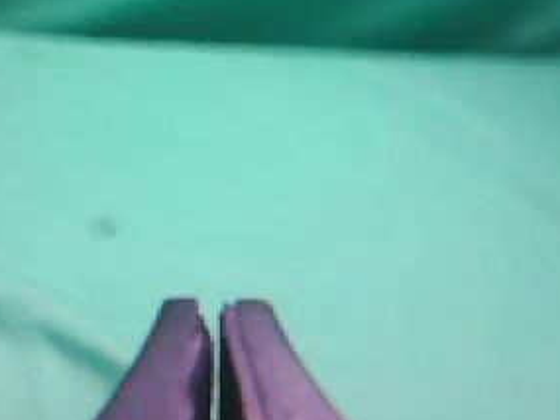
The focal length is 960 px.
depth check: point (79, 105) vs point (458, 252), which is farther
point (79, 105)

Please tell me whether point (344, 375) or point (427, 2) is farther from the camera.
point (427, 2)

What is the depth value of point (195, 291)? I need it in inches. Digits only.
19.2

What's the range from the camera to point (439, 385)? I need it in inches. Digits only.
17.2

